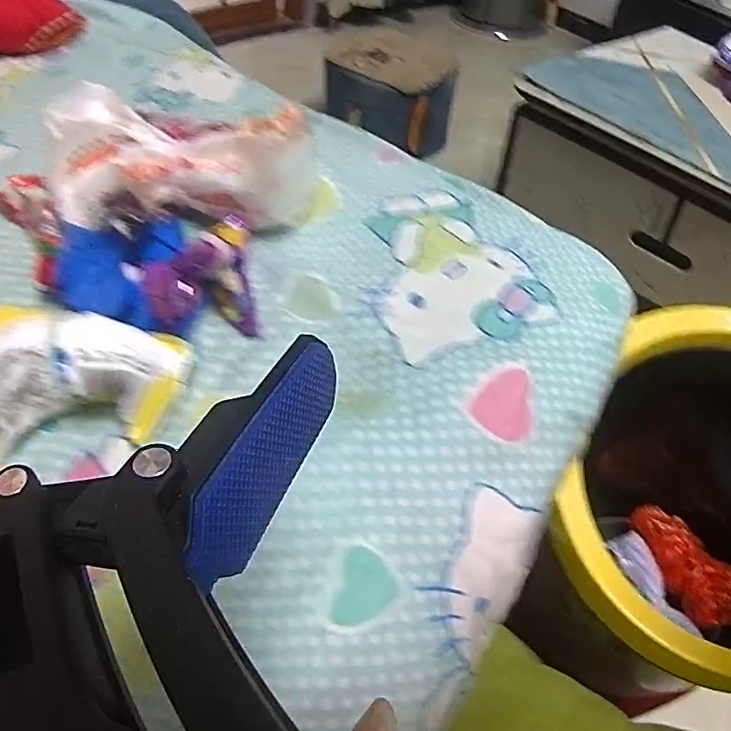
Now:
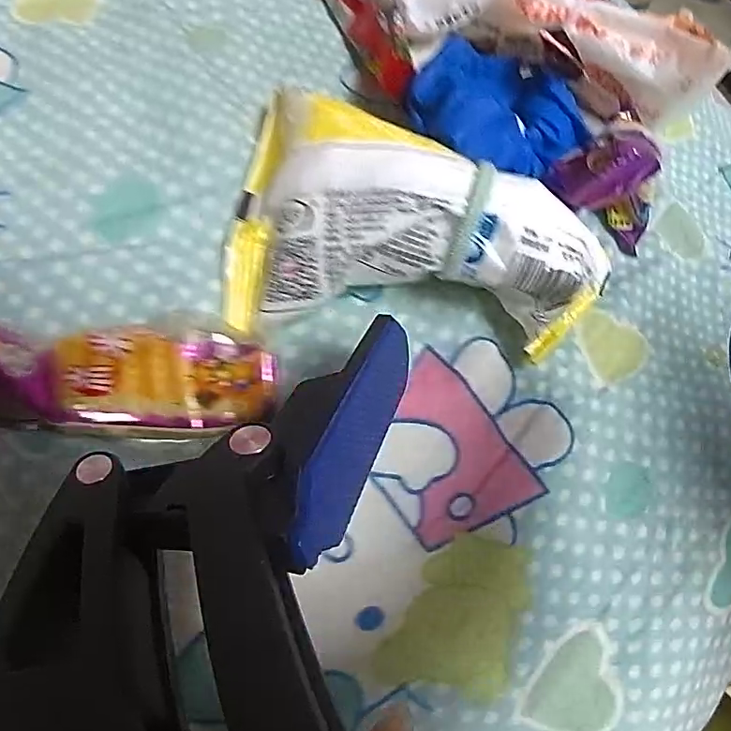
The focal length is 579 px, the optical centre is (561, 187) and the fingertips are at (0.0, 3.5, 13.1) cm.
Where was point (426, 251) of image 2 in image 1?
[44, 384]
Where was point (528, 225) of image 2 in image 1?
[81, 346]
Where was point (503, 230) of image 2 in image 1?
[69, 355]
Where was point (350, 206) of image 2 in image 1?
out of view
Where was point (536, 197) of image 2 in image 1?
[95, 325]
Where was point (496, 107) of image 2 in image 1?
[97, 267]
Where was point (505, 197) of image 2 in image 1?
[70, 332]
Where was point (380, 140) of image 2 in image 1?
[10, 322]
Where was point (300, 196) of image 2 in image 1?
out of view
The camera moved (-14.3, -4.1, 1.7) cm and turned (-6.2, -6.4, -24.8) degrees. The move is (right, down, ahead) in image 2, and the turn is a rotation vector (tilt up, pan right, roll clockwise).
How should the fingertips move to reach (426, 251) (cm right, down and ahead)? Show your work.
In image 1: (44, 384)
Lens distortion: too large to triangulate
Depth by eye ≈ 13.7 cm
Right of the camera = (x − centre x) × depth ÷ focal length = (426 − 561) × 13.7 ÷ 579 = -3.2 cm
Down from the camera = (y − centre y) × depth ÷ focal length = (251 − 187) × 13.7 ÷ 579 = 1.5 cm
Offset = (right, down, depth) − fingertips = (-3.2, 1.5, 13.7) − (0.0, 3.5, 13.1) = (-3.2, -2.0, 0.6) cm
Is that point where the fingertips would close? maybe
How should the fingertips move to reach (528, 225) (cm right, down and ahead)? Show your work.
In image 1: (81, 346)
Lens distortion: too large to triangulate
Depth by eye ≈ 14.2 cm
Right of the camera = (x − centre x) × depth ÷ focal length = (528 − 561) × 14.2 ÷ 579 = -0.8 cm
Down from the camera = (y − centre y) × depth ÷ focal length = (225 − 187) × 14.2 ÷ 579 = 0.9 cm
Offset = (right, down, depth) − fingertips = (-0.8, 0.9, 14.2) − (0.0, 3.5, 13.1) = (-0.8, -2.6, 1.1) cm
Is that point where the fingertips would close? no
